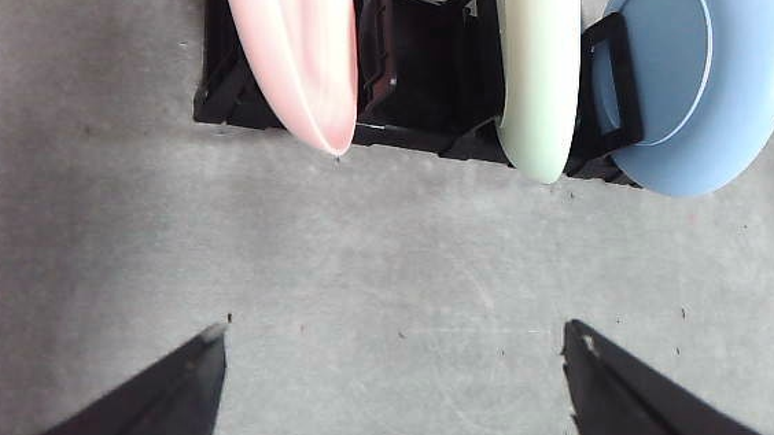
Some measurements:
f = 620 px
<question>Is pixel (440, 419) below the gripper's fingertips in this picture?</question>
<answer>Yes.</answer>
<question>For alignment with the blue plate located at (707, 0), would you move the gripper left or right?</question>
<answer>Right.</answer>
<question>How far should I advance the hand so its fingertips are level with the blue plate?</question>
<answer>301 mm.</answer>
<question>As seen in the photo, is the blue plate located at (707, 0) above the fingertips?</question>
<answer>Yes.</answer>
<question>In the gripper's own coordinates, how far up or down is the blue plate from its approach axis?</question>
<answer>Up by 47 mm.</answer>
